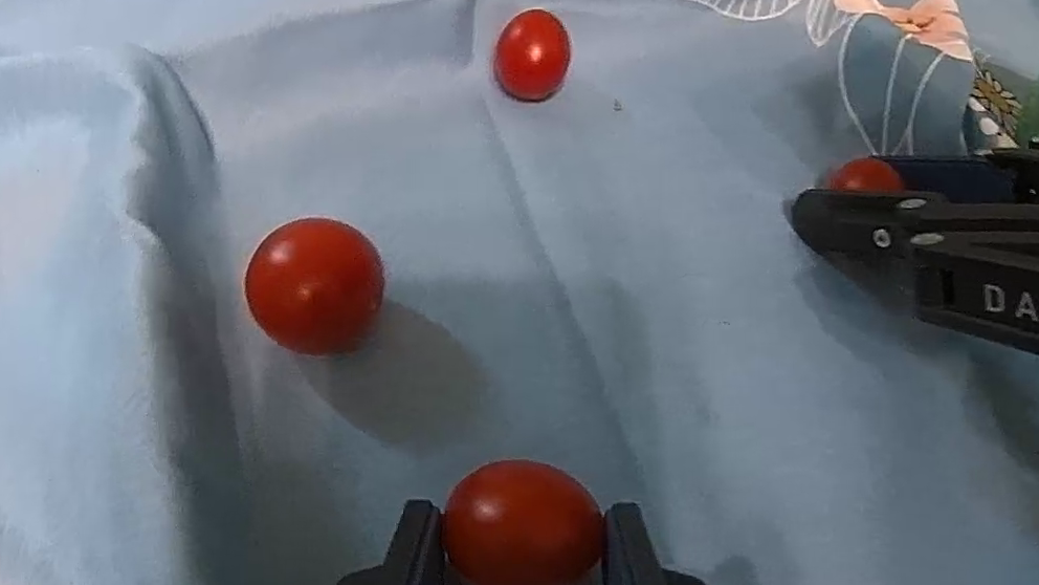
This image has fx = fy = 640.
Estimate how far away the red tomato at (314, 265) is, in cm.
14.1
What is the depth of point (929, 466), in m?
0.15
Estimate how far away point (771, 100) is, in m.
0.21
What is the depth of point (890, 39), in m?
0.21
